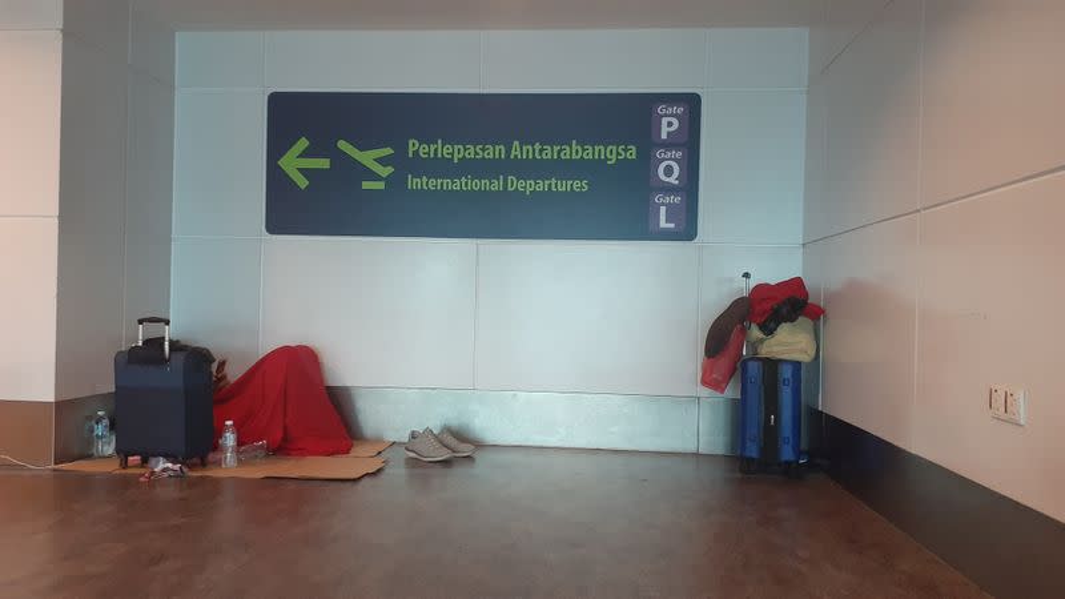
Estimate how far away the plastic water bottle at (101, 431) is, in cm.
403.9
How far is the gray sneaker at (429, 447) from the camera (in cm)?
413.3
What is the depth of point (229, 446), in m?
3.924
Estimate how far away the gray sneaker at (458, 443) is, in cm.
429.3
